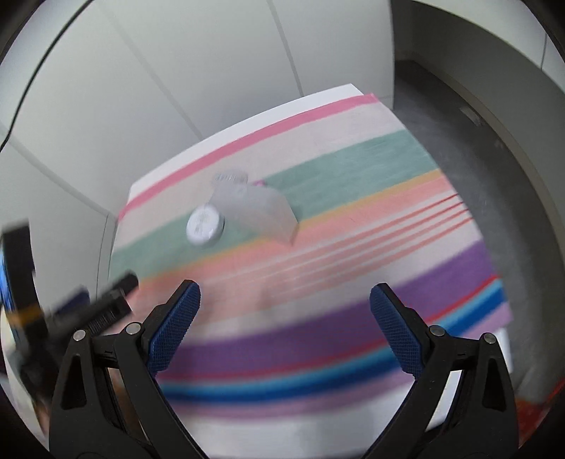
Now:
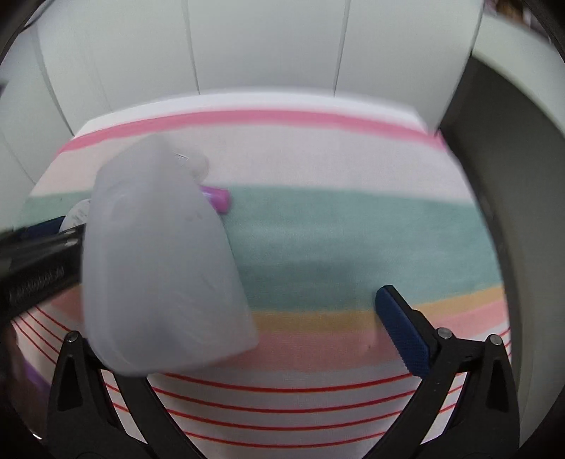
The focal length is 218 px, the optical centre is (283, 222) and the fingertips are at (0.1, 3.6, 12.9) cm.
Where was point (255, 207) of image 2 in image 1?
[279, 183]
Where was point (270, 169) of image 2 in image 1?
[278, 163]
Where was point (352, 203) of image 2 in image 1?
[323, 161]
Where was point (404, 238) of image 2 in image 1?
[355, 166]
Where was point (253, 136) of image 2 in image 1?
[261, 150]
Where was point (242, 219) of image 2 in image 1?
[276, 188]
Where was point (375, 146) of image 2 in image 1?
[329, 124]
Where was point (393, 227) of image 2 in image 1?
[347, 164]
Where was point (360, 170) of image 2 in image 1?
[324, 143]
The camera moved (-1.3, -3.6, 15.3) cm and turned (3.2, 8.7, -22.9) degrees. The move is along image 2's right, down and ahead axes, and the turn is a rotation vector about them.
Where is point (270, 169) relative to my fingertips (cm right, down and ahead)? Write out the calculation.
In image 1: (278, 163)
Lens distortion: small
Corrected for the turn = (278, 163) rotated by (-3.2, -8.7, 22.9) degrees = (267, 171)
Disparity in x = 267 - 270 = -3 px, too small to triangulate
Depth ≈ 16.7 cm
Right of the camera = (x - centre x) × depth / focal length = (270 - 283) × 16.7 / 218 = -1.0 cm
Down from the camera = (y - centre y) × depth / focal length = (169 - 222) × 16.7 / 218 = -4.1 cm
Offset = (right, down, depth) - fingertips = (-1.0, -4.1, 16.7) - (0.1, 3.6, 12.9) = (-1.1, -7.7, 3.8) cm
Between the fingers? no
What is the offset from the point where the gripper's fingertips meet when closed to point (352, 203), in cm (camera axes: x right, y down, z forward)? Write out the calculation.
In image 1: (323, 161)
Lens distortion: small
Corrected for the turn = (323, 161) rotated by (-3.2, -8.7, 22.9) degrees = (307, 188)
Disparity in x = 307 - 352 = -45 px
Pixels from centre = 307 - 283 = 24 px
Depth = (focal length × move right - pixels from centre × move ahead) / disparity = (218 × (-1.3) - 24 × 15.3) / (-45) = (-283.4 - 367.2) / (-45) = -650.6 / (-45) = 14.5 cm
Right of the camera ≈ 4.7 cm
Down from the camera ≈ -1.4 cm
Offset = (right, down, depth) - fingertips = (4.7, -1.4, 14.5) - (0.1, 3.6, 12.9) = (4.6, -5.0, 1.6) cm
Between the fingers? no
